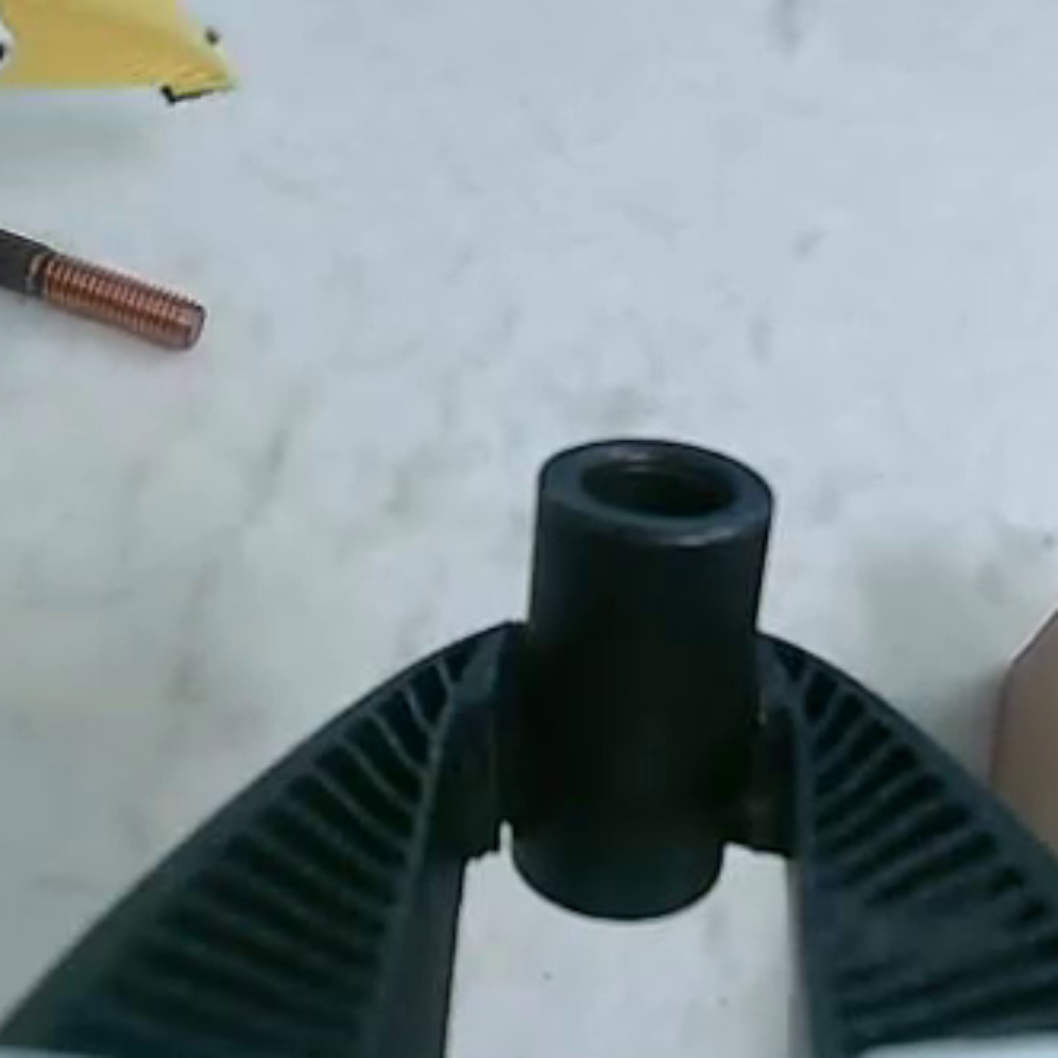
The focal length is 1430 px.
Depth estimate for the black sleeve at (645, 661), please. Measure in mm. Around 122 mm.
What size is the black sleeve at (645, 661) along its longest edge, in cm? 4.4 cm or so.
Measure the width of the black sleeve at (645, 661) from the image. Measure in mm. My estimate is 21 mm.
